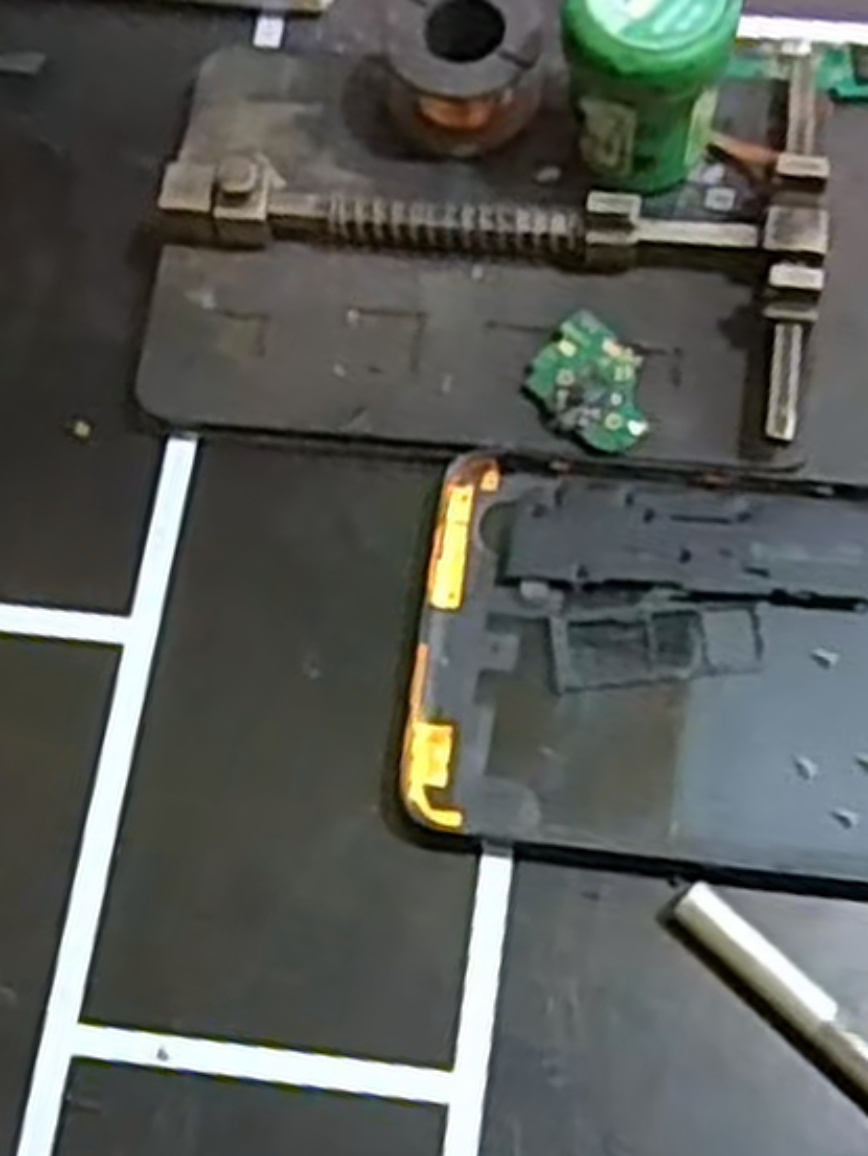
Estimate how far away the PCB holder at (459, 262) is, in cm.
30.7
